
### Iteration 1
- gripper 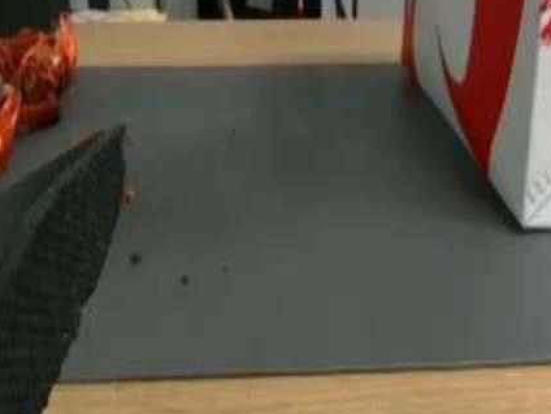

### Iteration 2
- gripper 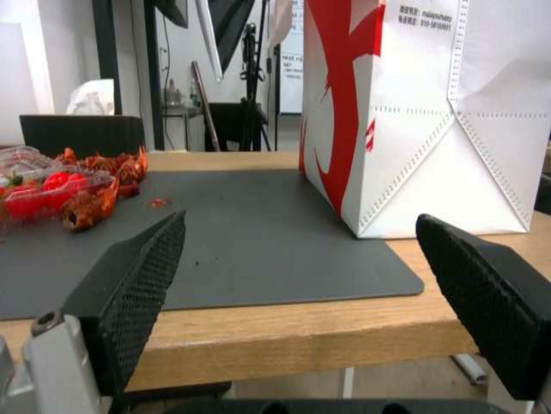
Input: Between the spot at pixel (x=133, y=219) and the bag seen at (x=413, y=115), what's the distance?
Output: About 12.5 inches apart.
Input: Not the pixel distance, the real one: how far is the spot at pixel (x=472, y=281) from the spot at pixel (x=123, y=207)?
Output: They're about 14.9 inches apart.
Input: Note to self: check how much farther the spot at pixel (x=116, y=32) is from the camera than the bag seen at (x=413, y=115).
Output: It's 26.0 inches deeper.
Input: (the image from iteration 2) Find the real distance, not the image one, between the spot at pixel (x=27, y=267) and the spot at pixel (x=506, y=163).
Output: ~18.0 inches
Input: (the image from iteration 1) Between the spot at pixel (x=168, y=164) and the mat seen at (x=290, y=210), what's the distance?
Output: 3.8 inches or so.
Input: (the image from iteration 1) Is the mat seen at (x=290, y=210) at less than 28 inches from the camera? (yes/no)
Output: Yes.
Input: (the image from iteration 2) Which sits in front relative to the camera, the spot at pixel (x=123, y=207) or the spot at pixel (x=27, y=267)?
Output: The spot at pixel (x=27, y=267) sits closer.
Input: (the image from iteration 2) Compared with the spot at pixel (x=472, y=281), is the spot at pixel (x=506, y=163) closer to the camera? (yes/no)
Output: No.
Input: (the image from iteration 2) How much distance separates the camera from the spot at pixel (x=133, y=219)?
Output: That's 13.0 inches.
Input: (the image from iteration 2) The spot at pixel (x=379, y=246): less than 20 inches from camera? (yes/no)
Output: Yes.
